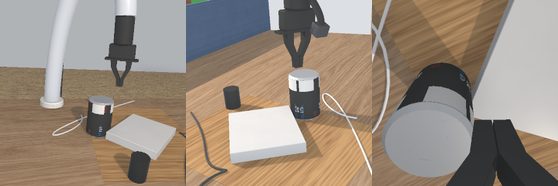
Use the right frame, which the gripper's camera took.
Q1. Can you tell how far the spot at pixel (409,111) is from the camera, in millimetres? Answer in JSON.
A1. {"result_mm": 130}

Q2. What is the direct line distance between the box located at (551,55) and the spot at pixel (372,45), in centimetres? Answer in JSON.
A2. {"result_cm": 21}

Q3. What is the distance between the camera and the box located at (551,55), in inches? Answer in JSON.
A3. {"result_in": 8}

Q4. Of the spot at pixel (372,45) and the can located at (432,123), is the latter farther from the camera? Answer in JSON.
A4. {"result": false}

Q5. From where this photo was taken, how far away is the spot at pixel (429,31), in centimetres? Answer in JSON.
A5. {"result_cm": 21}

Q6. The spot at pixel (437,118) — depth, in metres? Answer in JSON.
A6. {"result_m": 0.13}

